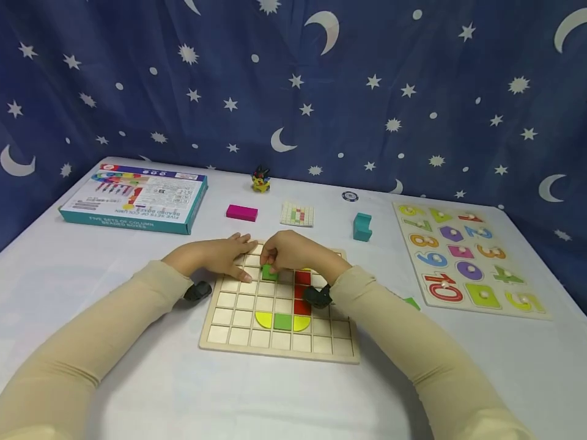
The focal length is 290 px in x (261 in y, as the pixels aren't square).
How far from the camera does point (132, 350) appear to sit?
36.7cm

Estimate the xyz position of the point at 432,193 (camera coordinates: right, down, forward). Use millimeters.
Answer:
(355, -76, 768)

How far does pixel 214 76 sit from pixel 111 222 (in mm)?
350

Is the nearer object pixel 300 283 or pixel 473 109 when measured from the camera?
pixel 300 283

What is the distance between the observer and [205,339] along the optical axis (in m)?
0.39

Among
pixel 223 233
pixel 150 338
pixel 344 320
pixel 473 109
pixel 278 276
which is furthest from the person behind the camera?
pixel 473 109

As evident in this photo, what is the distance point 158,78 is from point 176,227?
0.31 metres

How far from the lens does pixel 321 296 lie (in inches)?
16.77

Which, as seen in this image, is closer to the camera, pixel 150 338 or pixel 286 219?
pixel 150 338

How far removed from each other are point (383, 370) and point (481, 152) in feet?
1.87

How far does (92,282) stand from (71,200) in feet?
0.65

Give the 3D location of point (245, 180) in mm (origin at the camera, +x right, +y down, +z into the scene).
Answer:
(-116, -106, 698)

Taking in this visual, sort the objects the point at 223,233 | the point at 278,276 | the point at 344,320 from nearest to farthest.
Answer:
1. the point at 344,320
2. the point at 278,276
3. the point at 223,233

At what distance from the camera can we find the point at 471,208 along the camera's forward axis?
0.74 metres

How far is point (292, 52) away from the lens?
0.50 m

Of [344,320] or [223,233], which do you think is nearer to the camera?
[344,320]

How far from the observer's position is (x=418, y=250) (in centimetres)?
59.8

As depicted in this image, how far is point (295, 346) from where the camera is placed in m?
0.41

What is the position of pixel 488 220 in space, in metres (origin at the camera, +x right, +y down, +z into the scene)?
(0.462, 0.002, 0.716)

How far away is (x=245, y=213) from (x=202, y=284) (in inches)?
7.98

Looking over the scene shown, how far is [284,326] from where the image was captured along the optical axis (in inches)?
16.76

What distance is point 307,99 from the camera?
56.3 cm

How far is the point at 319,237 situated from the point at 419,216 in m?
0.26
